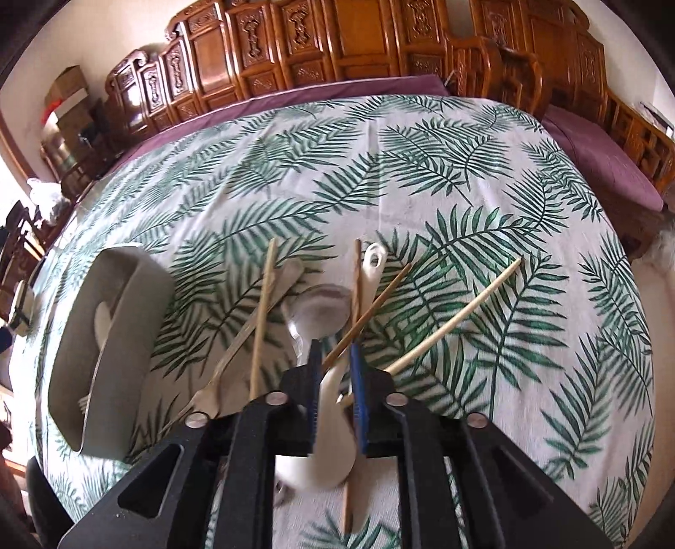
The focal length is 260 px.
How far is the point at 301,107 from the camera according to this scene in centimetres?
40.6

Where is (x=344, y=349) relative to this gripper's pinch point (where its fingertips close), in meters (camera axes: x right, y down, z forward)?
(0.004, 0.004, 0.031)

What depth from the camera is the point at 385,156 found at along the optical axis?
0.893 feet

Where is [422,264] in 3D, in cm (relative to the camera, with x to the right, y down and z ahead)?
(6.6, -1.6, 18.9)

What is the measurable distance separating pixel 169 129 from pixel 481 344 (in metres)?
1.621

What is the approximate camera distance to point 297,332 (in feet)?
0.586

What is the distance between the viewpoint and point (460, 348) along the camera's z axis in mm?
152

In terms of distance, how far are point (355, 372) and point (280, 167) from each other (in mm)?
278

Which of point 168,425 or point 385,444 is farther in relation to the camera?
point 168,425

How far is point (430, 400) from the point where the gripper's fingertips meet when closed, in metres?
0.066

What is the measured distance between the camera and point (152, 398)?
0.167 metres

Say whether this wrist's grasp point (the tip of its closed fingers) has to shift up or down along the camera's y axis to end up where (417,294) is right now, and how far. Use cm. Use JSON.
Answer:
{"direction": "up", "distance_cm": 3.0}

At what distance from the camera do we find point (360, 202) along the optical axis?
23.5cm

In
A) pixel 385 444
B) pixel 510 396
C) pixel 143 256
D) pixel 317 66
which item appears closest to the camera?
pixel 385 444

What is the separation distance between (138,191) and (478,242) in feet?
1.885

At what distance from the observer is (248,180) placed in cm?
29.3

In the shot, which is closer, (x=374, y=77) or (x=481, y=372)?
(x=481, y=372)

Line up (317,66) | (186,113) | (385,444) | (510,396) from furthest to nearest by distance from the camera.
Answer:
(186,113)
(317,66)
(510,396)
(385,444)

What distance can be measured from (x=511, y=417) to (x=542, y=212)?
0.201m

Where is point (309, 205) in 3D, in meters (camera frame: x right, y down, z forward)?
(-0.026, -0.077, 0.243)

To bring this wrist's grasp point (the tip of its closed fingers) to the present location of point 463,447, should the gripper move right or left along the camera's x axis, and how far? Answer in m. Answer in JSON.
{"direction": "right", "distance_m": 0.036}

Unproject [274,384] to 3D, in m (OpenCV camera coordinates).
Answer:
(-0.041, 0.067, 0.162)

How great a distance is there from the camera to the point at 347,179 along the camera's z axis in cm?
25.8

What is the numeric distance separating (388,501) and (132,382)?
0.217 m

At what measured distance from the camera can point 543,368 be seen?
13.0cm

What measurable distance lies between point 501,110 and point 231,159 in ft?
1.565

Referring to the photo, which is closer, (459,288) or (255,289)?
(459,288)
